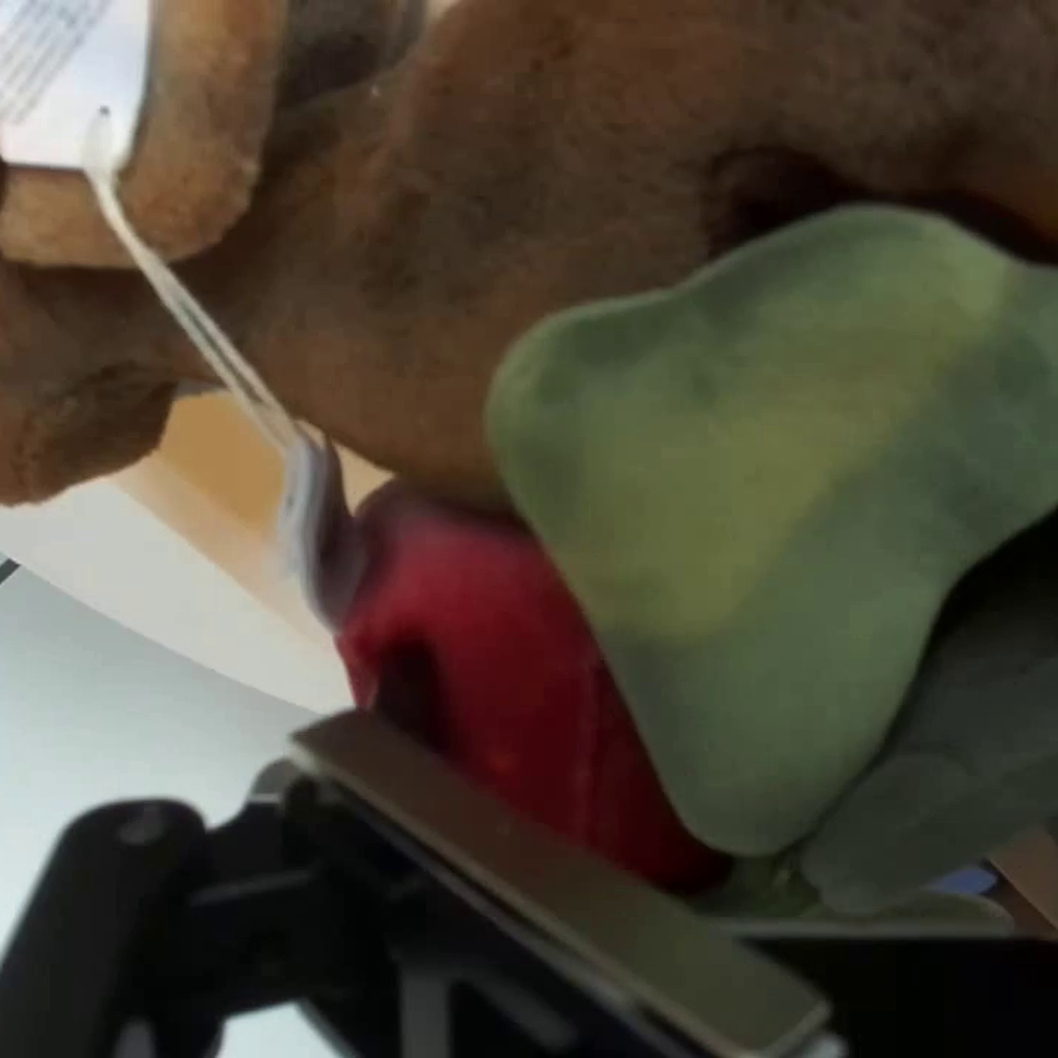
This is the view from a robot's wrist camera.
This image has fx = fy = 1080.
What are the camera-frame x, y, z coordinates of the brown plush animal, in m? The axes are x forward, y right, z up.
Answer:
0.123, -0.016, 0.037
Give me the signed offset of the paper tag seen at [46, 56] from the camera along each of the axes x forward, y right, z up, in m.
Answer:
0.119, -0.053, 0.053
